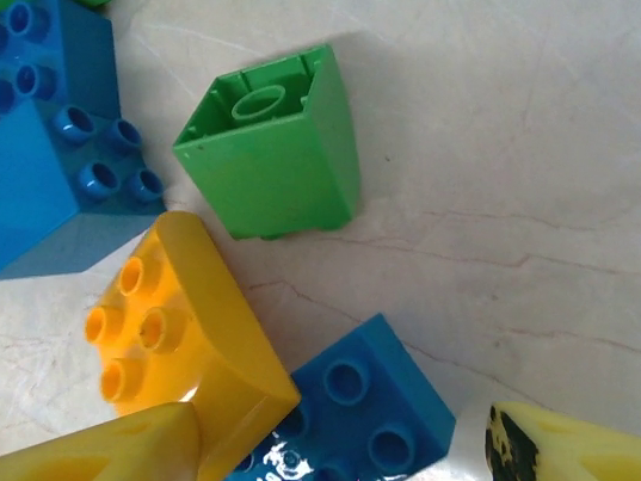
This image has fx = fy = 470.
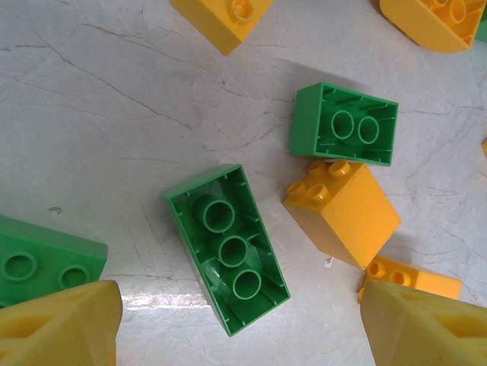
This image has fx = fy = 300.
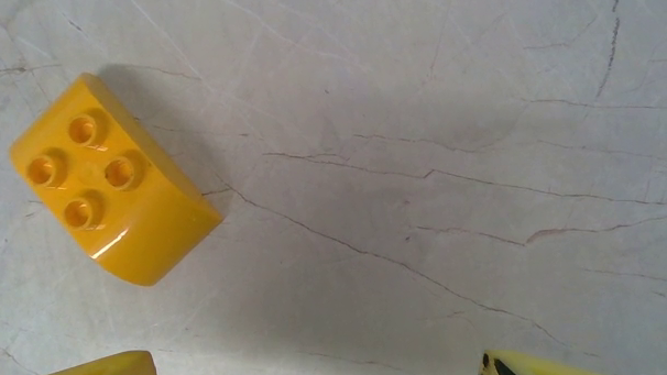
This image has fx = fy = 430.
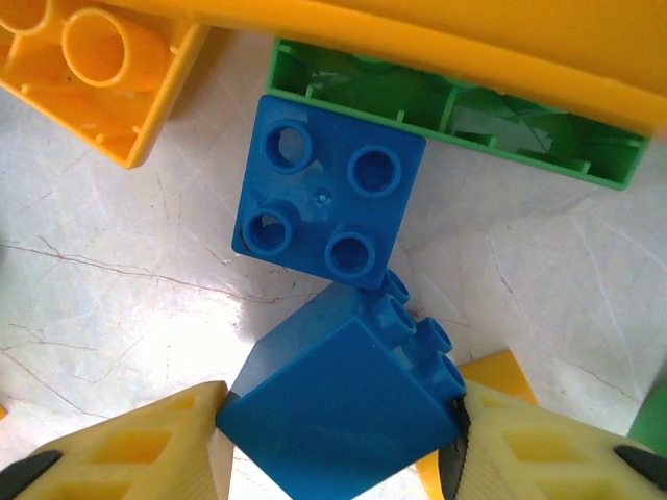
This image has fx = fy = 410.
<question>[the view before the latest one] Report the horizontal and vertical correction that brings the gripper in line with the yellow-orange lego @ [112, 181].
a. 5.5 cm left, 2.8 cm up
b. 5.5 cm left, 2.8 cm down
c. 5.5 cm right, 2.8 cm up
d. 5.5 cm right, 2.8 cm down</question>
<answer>a.</answer>
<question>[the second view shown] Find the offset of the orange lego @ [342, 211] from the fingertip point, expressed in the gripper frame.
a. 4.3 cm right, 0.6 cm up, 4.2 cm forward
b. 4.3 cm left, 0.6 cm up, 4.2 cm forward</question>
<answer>a.</answer>
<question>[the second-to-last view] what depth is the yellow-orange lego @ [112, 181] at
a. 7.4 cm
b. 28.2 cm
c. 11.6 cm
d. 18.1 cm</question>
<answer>c.</answer>
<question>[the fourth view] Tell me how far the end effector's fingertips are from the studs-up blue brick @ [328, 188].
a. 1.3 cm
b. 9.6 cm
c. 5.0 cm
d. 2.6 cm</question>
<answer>c.</answer>
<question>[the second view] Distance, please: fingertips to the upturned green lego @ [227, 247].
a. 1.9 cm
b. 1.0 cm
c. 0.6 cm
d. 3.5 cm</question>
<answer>d.</answer>
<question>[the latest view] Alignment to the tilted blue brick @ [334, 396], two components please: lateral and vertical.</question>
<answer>0.0 cm left, 1.4 cm up</answer>
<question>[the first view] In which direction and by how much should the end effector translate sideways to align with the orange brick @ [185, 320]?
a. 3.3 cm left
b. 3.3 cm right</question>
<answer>a.</answer>
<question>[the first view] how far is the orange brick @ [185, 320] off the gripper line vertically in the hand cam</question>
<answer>1.6 cm up</answer>
